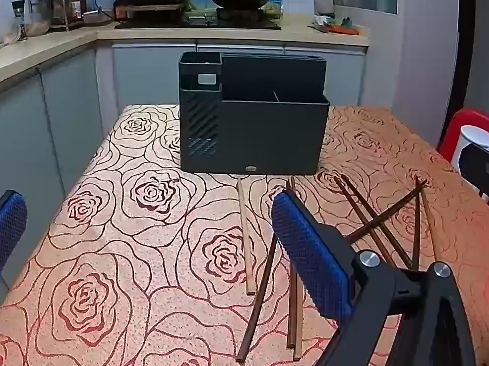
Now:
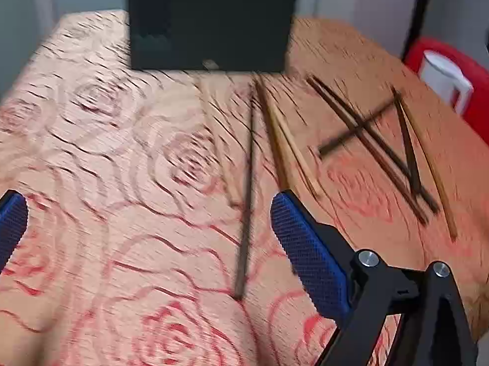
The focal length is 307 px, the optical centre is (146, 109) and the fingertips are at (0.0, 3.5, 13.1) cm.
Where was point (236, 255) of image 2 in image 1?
[244, 331]
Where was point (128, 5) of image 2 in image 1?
[181, 107]
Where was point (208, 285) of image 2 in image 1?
[219, 350]
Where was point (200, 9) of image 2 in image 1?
[243, 122]
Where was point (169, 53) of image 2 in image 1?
[215, 158]
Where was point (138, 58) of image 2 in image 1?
[188, 162]
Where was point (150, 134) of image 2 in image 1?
[191, 231]
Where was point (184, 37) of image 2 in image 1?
[229, 146]
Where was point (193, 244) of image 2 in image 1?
[214, 321]
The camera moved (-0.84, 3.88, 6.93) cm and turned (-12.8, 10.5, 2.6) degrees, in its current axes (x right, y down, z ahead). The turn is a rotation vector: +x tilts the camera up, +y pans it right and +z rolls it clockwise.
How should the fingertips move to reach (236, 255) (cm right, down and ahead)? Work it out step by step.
Same point in image 1: (244, 331)
Lens distortion: too large to triangulate
Depth by eye ≈ 17.3 cm
Right of the camera ≈ 5.7 cm
Down from the camera ≈ 9.3 cm
From the fingertips = (right, down, depth) − fingertips = (5.7, 9.3, 17.3) − (0.0, 3.5, 13.1) = (5.7, 5.8, 4.2) cm
If I closed now, would that point be between the fingertips? no
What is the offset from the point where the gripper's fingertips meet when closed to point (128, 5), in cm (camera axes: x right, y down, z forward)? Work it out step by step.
Same point in image 1: (181, 107)
Lens distortion: too large to triangulate
Depth by eye ≈ 33.8 cm
Right of the camera ≈ -2.1 cm
Down from the camera ≈ -12.1 cm
From the fingertips = (right, down, depth) − fingertips = (-2.1, -12.1, 33.8) − (0.0, 3.5, 13.1) = (-2.1, -15.6, 20.7) cm
If I closed now, would that point be between the fingertips? no
